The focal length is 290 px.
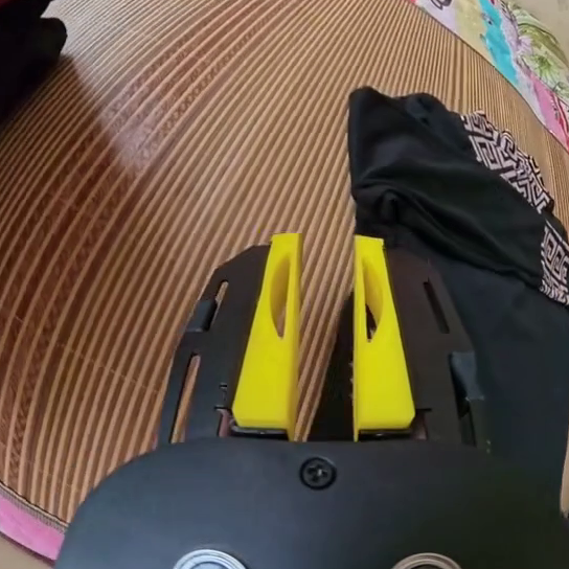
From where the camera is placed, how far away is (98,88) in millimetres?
204

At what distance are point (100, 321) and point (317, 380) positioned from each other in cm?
16.1

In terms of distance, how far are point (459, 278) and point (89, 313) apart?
1.100 feet

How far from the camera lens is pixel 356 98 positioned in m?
0.251

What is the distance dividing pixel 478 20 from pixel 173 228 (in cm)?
90.3

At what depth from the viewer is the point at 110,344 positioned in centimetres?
18.7

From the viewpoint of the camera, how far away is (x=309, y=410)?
0.215 meters

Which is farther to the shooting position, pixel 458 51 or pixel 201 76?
pixel 458 51

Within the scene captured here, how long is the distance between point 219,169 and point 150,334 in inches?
5.34

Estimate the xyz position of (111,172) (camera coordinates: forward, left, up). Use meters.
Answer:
(0.202, 0.139, 0.082)

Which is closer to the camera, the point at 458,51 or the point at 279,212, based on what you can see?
the point at 279,212

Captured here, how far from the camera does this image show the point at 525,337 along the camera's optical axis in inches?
11.74

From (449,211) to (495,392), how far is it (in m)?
0.213

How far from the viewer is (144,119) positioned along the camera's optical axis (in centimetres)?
21.3

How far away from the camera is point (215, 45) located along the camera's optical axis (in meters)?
0.241

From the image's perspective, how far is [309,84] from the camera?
0.261 metres

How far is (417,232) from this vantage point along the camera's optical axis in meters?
0.257

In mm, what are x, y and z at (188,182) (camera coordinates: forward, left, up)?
(219, 77, 78)

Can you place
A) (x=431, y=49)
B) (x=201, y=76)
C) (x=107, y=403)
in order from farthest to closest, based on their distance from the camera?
(x=431, y=49)
(x=201, y=76)
(x=107, y=403)

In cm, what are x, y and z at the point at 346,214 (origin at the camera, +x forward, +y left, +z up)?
(24.7, -5.4, 6.0)

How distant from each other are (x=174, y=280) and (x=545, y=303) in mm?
459

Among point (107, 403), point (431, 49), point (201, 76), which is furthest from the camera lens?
point (431, 49)

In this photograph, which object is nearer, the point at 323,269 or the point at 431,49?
the point at 323,269
